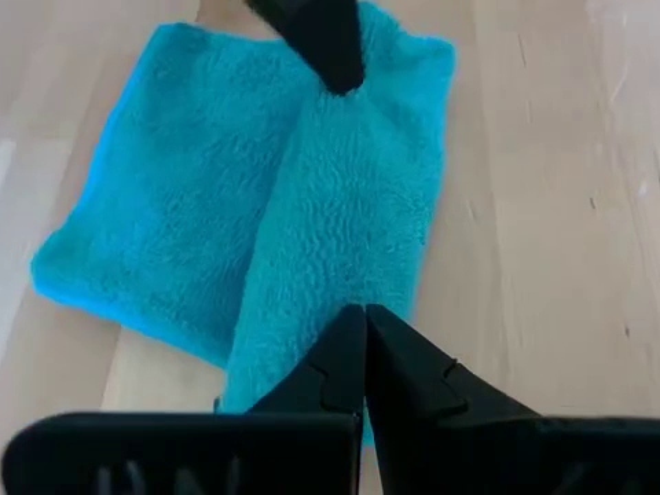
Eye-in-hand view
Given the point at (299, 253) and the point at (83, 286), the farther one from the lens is the point at (83, 286).
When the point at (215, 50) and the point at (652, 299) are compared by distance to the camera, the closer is the point at (652, 299).
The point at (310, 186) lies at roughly 136 mm from the camera.
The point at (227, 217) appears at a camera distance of 165 mm.
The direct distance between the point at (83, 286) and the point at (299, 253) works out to 84 mm.
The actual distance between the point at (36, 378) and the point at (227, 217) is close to 94 mm.
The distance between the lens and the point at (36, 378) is 164 mm.
